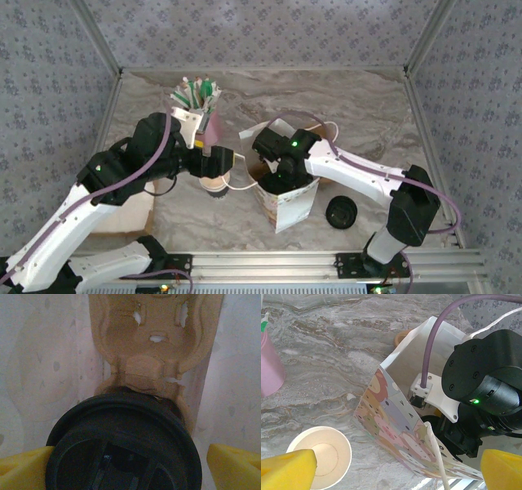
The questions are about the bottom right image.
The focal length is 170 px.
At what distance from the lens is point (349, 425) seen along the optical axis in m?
0.401

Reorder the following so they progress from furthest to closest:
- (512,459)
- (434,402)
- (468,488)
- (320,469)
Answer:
(468,488) > (320,469) > (434,402) > (512,459)

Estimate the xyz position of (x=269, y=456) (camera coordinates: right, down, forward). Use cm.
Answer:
(-23.4, 12.3, 33.2)

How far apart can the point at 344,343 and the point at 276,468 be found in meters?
0.450

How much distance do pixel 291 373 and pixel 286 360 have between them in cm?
3.4

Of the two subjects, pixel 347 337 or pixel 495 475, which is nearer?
pixel 495 475

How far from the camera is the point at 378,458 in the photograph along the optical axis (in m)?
0.393

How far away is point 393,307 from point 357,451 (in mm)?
484

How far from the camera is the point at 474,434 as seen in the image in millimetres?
224

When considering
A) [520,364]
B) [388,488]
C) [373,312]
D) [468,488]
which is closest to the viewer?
[520,364]

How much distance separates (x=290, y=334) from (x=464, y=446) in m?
0.465

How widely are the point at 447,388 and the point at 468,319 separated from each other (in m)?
0.773

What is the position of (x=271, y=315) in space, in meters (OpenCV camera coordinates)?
(-0.302, -0.193, 0.443)

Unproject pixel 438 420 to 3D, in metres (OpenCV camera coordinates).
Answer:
(0.073, 0.044, 0.267)

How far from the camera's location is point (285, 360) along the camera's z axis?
16.14 inches

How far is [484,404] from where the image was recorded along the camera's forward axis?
14.8 cm

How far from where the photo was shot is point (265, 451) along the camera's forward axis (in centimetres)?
33.3

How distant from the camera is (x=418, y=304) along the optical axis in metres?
0.648

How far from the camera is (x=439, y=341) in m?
0.243

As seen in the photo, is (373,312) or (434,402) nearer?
(434,402)

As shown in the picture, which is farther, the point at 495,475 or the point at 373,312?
the point at 373,312

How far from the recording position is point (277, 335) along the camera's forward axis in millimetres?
427

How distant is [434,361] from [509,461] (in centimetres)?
21.7
